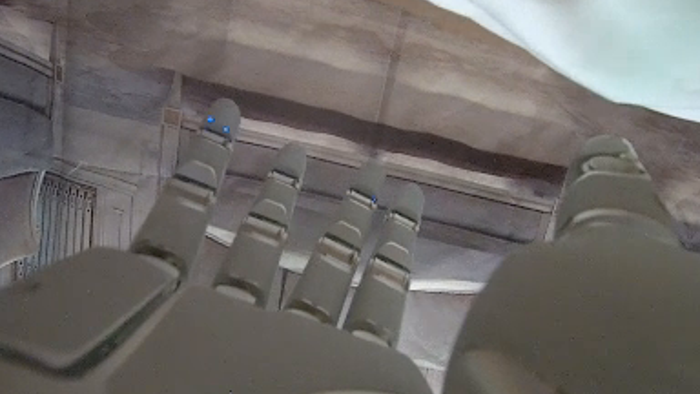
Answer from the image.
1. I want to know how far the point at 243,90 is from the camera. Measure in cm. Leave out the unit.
58.4
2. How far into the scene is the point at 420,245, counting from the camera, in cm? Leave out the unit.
63.9
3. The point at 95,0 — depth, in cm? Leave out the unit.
56.2
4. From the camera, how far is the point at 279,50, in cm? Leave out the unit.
57.9
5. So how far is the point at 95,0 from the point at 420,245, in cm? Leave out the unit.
57.3
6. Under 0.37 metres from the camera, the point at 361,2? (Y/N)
N
